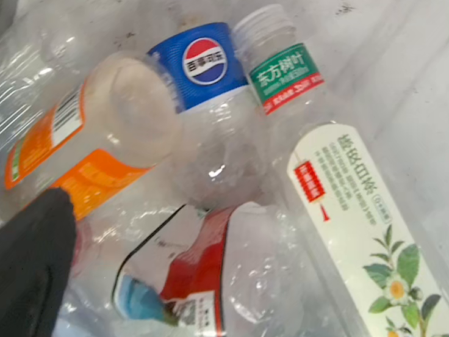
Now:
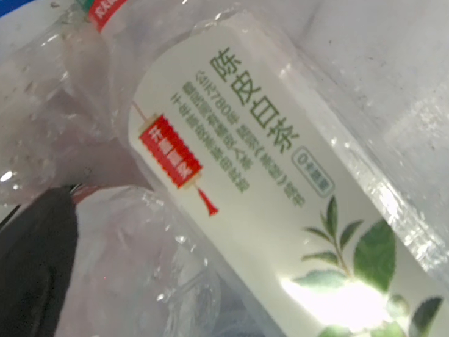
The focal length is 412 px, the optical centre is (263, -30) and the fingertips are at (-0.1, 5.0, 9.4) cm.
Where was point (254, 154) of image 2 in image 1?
[353, 192]
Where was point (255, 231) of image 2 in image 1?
[347, 234]
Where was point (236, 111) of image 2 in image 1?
[347, 167]
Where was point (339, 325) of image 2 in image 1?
[385, 297]
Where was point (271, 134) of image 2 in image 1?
[363, 183]
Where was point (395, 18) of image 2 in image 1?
[425, 152]
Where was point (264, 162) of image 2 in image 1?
[358, 197]
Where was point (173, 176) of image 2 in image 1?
[308, 195]
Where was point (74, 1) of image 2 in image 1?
[258, 92]
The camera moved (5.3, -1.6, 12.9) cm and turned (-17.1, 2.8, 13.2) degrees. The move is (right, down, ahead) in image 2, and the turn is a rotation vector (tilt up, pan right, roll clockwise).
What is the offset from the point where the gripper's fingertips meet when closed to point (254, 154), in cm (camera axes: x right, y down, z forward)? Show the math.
Same point in image 1: (353, 192)
Lens distortion: small, but non-square pixels can throw off triangulation
Depth by eye: about 10.7 cm
Right of the camera: about -0.2 cm
Down from the camera: about 4.5 cm
Offset = (right, down, depth) - fingertips = (-0.2, 4.5, 10.7) - (-0.1, 5.0, 9.4) = (-0.1, -0.5, 1.3) cm
Would closing now pinch that exact spot? maybe
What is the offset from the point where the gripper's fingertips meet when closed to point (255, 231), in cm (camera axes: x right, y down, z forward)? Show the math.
Same point in image 1: (347, 234)
Lens distortion: small
Corrected for the turn = (347, 234) rotated by (17.1, -2.8, -13.2) degrees = (355, 64)
Disparity in y = 64 - 231 = -167 px
Pixels from centre = 64 - (-30) = 94 px
Depth = (focal length * move down - pixels from centre * move ahead) / disparity = (412 * (-1.6) - 94 * 12.9) / (-167) = (-659.2 - 1212.6) / (-167) = -1871.8 / (-167) = 11.2 cm
Right of the camera: about -0.2 cm
Down from the camera: about 6.7 cm
Offset = (right, down, depth) - fingertips = (-0.2, 6.7, 11.2) - (-0.1, 5.0, 9.4) = (-0.1, 1.7, 1.8) cm
Would closing now pinch that exact spot? no
